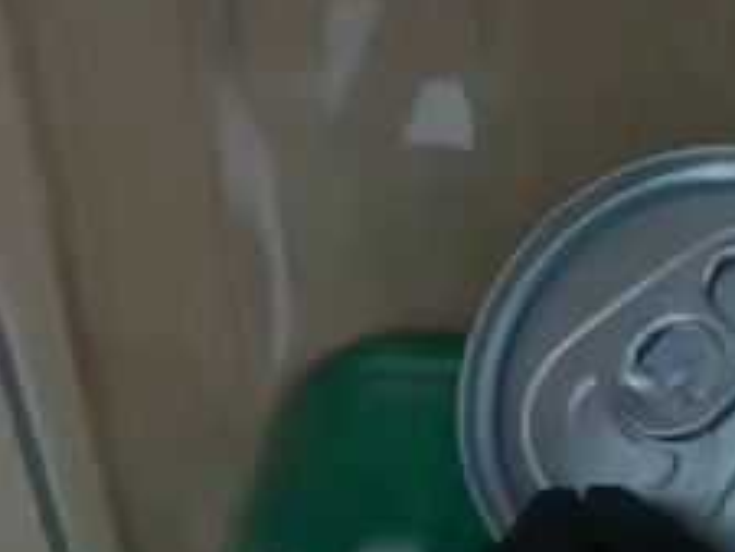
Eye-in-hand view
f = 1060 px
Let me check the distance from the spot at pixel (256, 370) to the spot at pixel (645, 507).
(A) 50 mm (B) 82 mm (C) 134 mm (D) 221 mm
(C) 134 mm
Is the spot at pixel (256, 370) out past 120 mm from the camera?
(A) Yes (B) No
(A) Yes
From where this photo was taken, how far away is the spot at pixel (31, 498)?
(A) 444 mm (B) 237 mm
(B) 237 mm
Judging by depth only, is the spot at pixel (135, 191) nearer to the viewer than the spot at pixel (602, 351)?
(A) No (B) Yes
(A) No
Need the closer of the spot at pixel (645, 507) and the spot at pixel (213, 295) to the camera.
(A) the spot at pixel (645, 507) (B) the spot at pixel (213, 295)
(A) the spot at pixel (645, 507)
